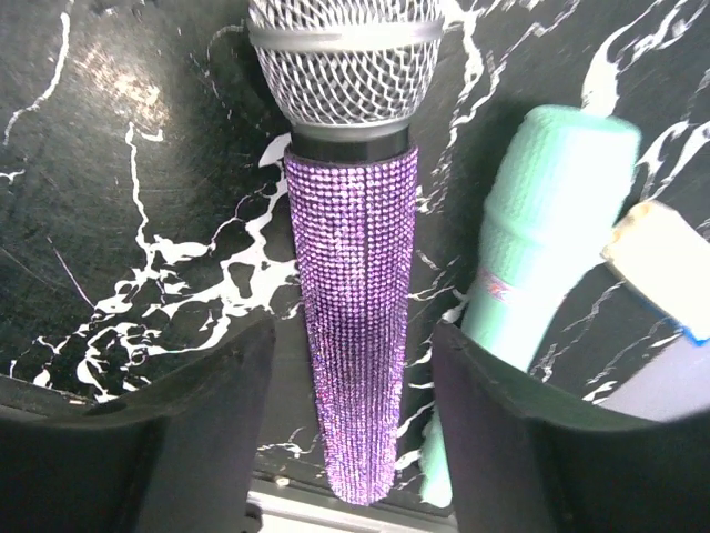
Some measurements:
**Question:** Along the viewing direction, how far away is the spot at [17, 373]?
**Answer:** About 17.7 centimeters

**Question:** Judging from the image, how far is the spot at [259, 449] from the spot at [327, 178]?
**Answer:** About 17.7 centimeters

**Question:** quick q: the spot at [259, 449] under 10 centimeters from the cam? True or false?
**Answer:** False

